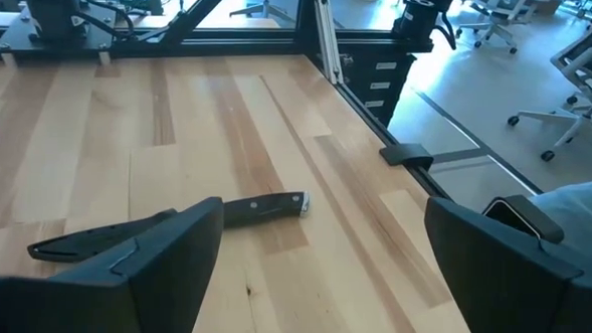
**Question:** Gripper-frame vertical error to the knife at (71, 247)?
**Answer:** The gripper should go 7.8cm down.

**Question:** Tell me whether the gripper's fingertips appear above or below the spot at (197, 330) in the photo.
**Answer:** In the photo, the gripper's fingertips are above the spot at (197, 330).

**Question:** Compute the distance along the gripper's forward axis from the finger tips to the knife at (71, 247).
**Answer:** Estimated 8.7cm.

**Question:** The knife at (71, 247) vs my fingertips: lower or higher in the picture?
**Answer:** In the picture, the knife at (71, 247) appears lower than the fingertips.

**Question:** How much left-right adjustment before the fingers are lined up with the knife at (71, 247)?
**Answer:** Looks like 16.5cm to the left.

